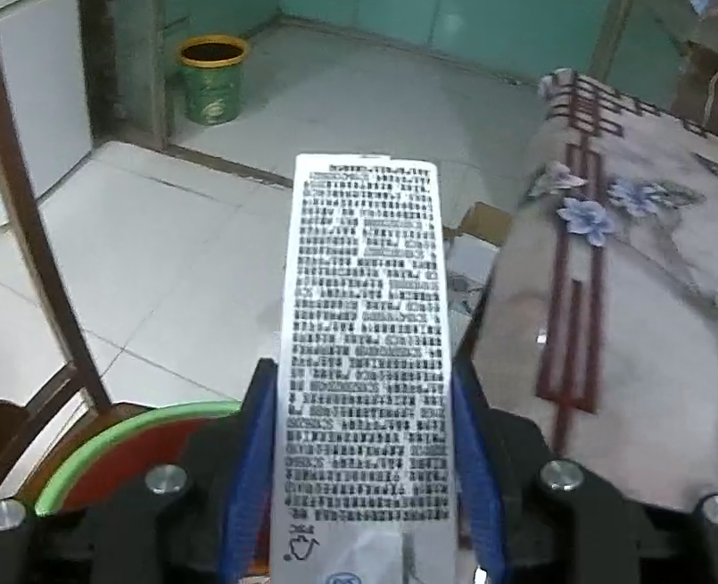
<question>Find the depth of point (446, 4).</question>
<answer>That's 92.7 inches.</answer>
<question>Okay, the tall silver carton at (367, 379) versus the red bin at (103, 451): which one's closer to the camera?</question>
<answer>The tall silver carton sits closer.</answer>
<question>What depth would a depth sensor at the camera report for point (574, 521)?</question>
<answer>The camera is 2.7 inches from point (574, 521).</answer>
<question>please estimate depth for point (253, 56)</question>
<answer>That's 91.2 inches.</answer>
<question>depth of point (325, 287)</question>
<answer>I'd estimate 4.8 inches.</answer>
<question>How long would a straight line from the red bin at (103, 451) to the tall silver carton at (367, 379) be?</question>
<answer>roughly 11.8 inches</answer>
